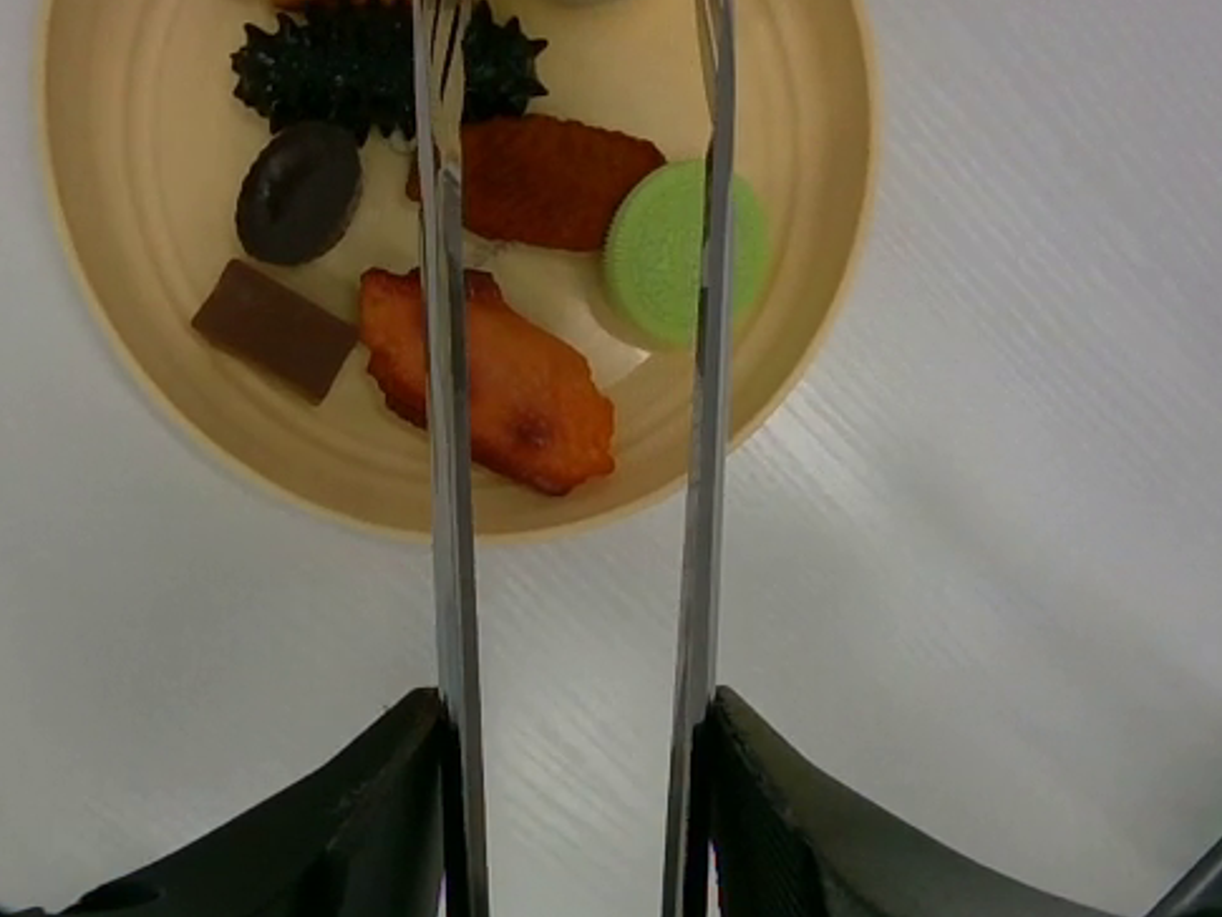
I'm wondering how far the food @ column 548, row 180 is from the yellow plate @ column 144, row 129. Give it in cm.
10.0
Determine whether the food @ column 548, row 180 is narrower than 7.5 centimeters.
yep
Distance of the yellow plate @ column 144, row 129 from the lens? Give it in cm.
24.0
